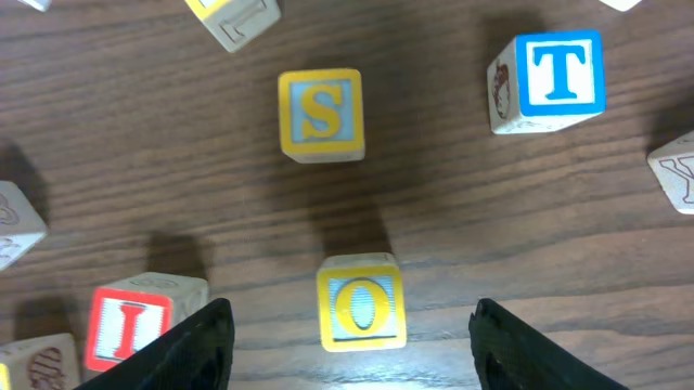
(1) If the image were flipped horizontally, which would be further left, the wooden cube at (545,74) or the yellow-faced cube at (321,112)?
[A] the wooden cube [B] the yellow-faced cube
Solution: [A]
(2) If the wooden cube at (545,74) and the yellow-faced cube at (321,112) traded places in a tray, with the wooden cube at (545,74) moving to where the yellow-faced cube at (321,112) is, which way in the image would the wooden cube at (545,74) move, right or left?
[A] right [B] left
Solution: [B]
